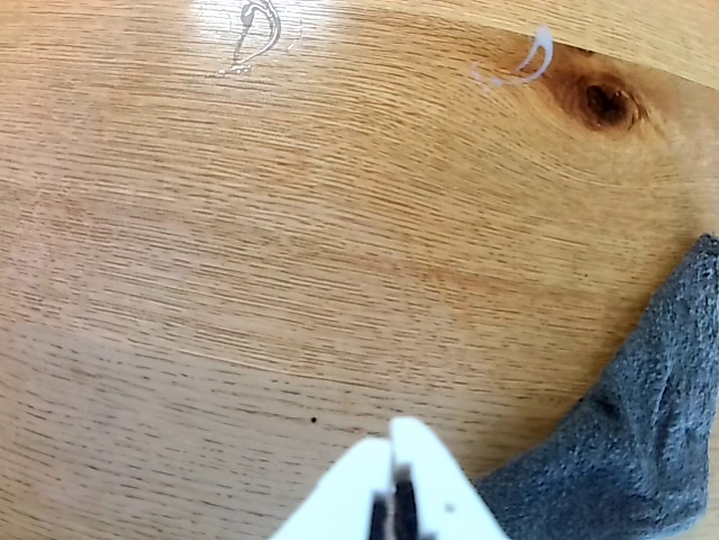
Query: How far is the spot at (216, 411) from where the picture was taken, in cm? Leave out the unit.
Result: 9.7
